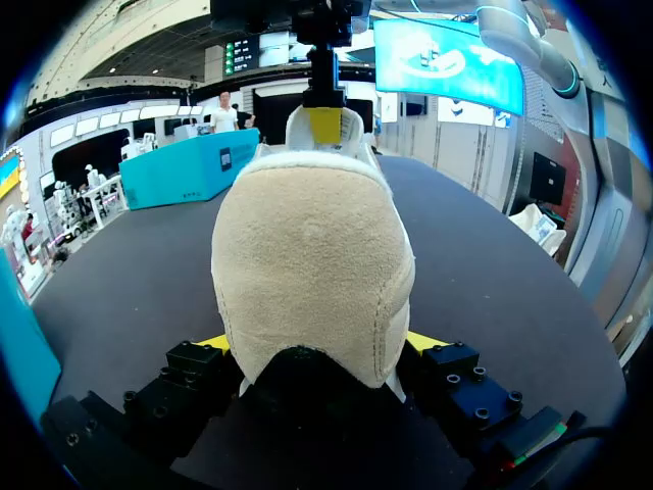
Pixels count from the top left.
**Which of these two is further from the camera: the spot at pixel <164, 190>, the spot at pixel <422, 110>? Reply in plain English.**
The spot at pixel <422, 110>.

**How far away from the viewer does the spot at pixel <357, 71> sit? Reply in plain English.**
About 190.8 inches from the camera.

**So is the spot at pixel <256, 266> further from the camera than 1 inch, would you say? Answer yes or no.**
yes

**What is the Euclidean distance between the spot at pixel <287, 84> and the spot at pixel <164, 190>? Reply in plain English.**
Around 284.2 inches, point to point.

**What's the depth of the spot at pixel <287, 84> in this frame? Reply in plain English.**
The depth is 210.5 inches.

